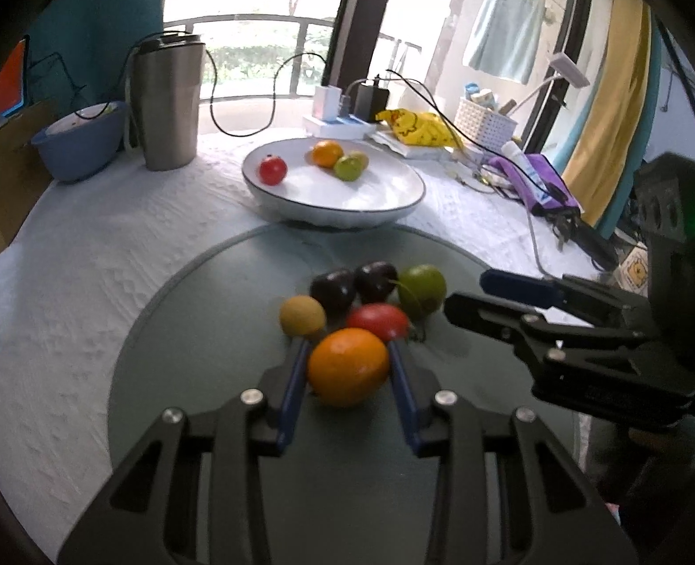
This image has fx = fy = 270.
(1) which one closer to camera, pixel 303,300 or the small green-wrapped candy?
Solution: Small green-wrapped candy not visible
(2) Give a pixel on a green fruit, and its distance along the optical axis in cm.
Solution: 349,167, 25.6 cm
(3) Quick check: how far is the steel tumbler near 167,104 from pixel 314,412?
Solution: 31.2 cm
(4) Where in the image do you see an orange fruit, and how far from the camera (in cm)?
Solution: 348,366, 10.1 cm
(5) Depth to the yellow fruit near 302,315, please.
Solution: 13.4 cm
